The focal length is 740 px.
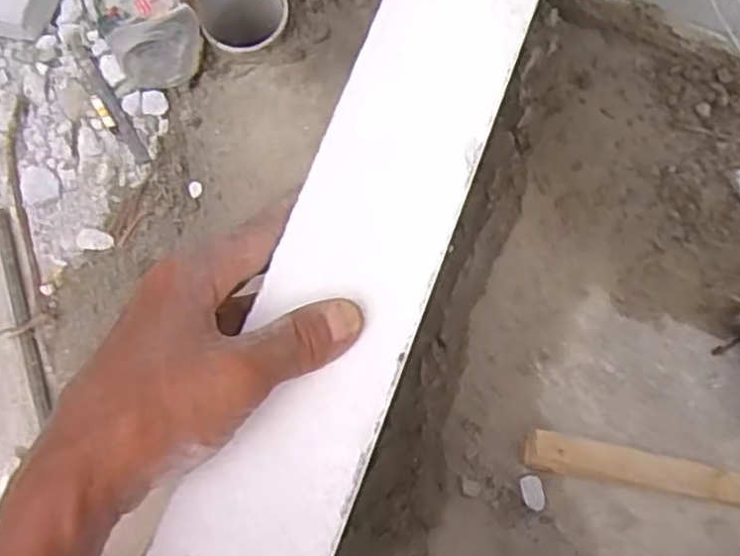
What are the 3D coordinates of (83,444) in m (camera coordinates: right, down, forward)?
(-0.105, 0.061, 0.272)

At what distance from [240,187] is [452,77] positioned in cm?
27.5

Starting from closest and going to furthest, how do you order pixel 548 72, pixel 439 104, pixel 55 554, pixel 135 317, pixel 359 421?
pixel 55 554 → pixel 135 317 → pixel 359 421 → pixel 439 104 → pixel 548 72

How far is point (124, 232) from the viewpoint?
583mm

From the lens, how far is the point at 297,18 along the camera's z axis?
618 millimetres

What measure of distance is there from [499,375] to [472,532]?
113 millimetres

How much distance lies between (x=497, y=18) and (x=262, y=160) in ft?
0.916

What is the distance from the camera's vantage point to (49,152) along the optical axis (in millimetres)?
589

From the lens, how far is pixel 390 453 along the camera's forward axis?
51.2cm

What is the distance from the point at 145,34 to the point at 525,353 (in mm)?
388

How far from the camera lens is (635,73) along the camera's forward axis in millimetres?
621

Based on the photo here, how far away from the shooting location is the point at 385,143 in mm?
359

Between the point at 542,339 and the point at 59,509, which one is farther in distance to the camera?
the point at 542,339

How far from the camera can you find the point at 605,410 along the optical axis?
553mm

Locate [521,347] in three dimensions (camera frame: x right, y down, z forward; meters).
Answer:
(0.114, 0.052, 0.566)

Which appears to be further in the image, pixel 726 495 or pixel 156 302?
pixel 726 495

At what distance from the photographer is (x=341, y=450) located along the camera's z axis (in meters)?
0.329

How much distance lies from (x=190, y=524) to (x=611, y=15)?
0.512 m

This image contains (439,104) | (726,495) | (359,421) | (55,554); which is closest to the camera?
(55,554)

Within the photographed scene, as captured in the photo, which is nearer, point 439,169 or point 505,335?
point 439,169

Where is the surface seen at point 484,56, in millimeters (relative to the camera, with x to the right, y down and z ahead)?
(58, -112, 372)

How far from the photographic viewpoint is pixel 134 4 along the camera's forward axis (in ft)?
1.893

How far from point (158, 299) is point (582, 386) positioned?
362 millimetres
